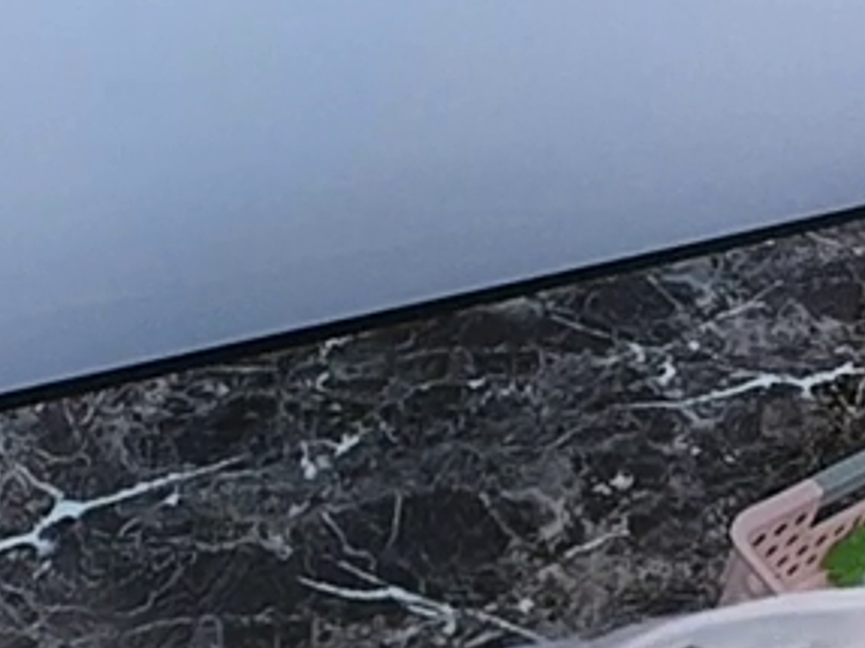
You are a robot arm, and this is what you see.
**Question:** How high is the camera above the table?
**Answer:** 42.7cm

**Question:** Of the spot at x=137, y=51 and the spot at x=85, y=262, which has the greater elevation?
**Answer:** The spot at x=137, y=51

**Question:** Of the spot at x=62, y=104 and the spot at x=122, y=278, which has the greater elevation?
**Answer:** The spot at x=62, y=104

